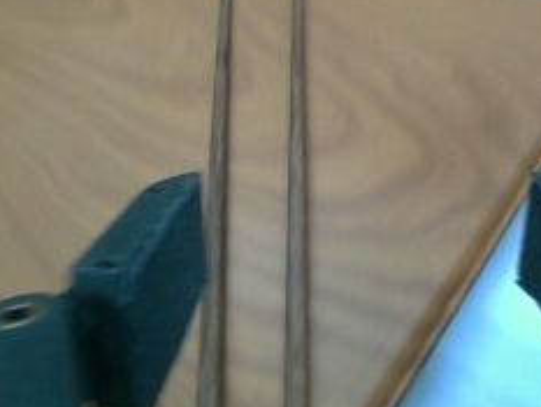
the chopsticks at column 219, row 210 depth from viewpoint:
19cm
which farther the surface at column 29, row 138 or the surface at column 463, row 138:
The surface at column 29, row 138
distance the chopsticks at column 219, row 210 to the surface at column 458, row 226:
9cm
